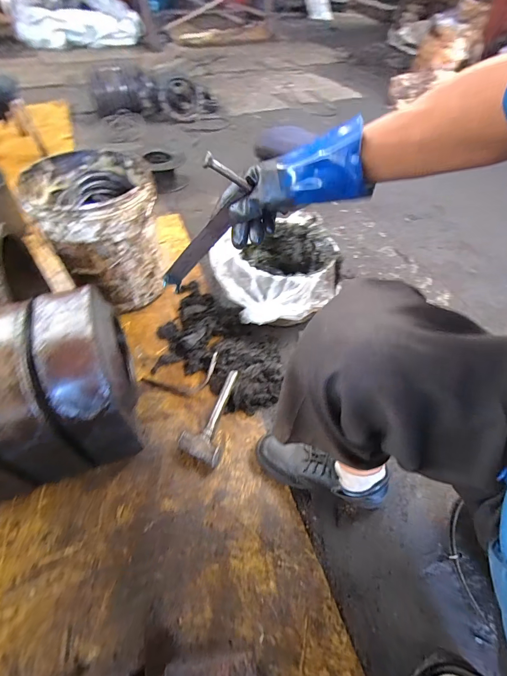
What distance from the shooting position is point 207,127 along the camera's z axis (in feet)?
6.696

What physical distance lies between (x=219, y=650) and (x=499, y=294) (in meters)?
1.223

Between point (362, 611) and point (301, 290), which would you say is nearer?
point (362, 611)

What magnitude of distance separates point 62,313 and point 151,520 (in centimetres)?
42.8

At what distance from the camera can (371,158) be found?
0.382m

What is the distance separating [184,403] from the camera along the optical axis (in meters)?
0.792

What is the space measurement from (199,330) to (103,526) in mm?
488

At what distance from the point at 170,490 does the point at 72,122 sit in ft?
7.810

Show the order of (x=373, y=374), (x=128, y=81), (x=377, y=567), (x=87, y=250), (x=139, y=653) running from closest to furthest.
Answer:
1. (x=373, y=374)
2. (x=139, y=653)
3. (x=377, y=567)
4. (x=87, y=250)
5. (x=128, y=81)

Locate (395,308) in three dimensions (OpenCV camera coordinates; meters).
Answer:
(0.127, -0.026, 0.286)

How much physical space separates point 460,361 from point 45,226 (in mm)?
825

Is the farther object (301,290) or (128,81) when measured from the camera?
(128,81)

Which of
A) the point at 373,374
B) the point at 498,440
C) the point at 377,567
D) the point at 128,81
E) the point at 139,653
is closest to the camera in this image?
the point at 373,374

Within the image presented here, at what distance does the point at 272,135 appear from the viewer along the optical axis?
144.7 cm

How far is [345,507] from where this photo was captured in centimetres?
65.9

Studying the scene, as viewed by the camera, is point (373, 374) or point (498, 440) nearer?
point (373, 374)

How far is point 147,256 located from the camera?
0.888 m

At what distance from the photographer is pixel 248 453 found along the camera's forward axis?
0.714 metres

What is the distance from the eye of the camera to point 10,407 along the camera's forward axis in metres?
0.497

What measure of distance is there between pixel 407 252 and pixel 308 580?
1134 millimetres

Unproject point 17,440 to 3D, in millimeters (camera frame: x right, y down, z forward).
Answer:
(-386, 168, 522)

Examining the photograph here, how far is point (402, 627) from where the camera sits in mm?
546

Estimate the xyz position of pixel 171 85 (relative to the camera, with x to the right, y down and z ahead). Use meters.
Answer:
(-0.539, -1.649, 2.087)
